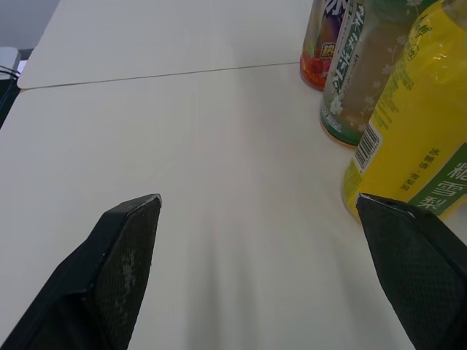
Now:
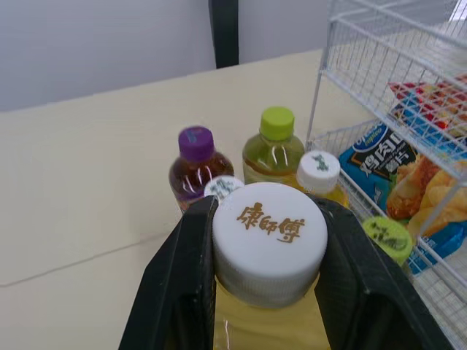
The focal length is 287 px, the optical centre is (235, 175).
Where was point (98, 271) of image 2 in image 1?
[186, 84]
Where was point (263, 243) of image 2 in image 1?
moved
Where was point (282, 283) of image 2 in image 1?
moved
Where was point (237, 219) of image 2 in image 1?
moved
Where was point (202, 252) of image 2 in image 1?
on the gripper
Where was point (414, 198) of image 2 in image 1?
out of view
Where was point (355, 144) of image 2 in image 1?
out of view
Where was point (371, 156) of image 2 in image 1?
out of view
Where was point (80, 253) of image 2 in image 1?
[168, 65]
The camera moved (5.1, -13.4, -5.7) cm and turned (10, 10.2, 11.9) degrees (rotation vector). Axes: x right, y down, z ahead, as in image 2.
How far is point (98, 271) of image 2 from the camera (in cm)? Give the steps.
Same point in image 1: (186, 84)
Lens distortion: small
Corrected for the turn = (186, 84) rotated by (-10, -10.2, -11.9) degrees = (121, 151)
Parallax in y = 151 - 271 = -120 px
Pixels from centre = 151 - 175 = -24 px
Depth = (focal length · move down - pixels from centre · move ahead) / parallax = (287 · (-13.4) - (-24) · (-5.7)) / (-120) = (-3845.8 - 136.8) / (-120) = -3982.6 / (-120) = 33.2 cm
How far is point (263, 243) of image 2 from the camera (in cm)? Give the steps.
Same point in image 1: it moved, so can't triangulate
Depth ≈ 7.3 cm
